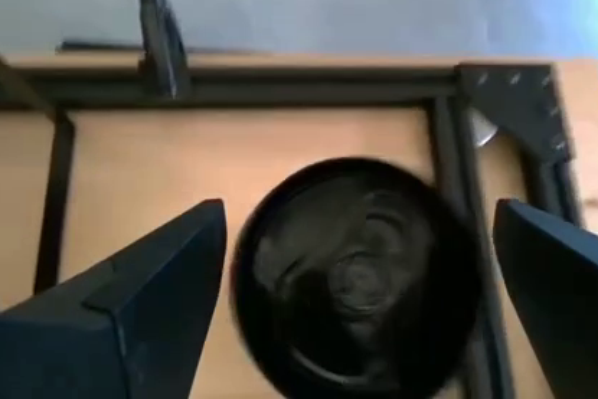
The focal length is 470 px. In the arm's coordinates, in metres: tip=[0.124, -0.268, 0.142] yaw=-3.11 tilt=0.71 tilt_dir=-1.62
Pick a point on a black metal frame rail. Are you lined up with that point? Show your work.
Black metal frame rail: pixel (510, 91)
Where the gripper would land, going straight down: (318, 268)
Gap right in the image ≈ 0.115 m
Gap up in the image ≈ 0.104 m
Image right, in the arm's axes = (cos(yaw), sin(yaw)) = (cos(-3.11), sin(-3.11)) = (-1.000, -0.032)
Image up, in the arm's axes = (-sin(yaw), cos(yaw)) = (0.032, -1.000)
Move = gap right × image right + gap up × image up = 0.115 × (-1.000, -0.032) + 0.104 × (0.032, -1.000) = (-0.112, -0.108) m
New position = tip + move = (0.124, -0.268) + (-0.112, -0.108) = (0.012, -0.376) m
Length of the move = √((-0.112)² + (-0.108)²) = 0.156 m
Lined up (within 0.02 m)? 0.156 ≥ 0.02, so no
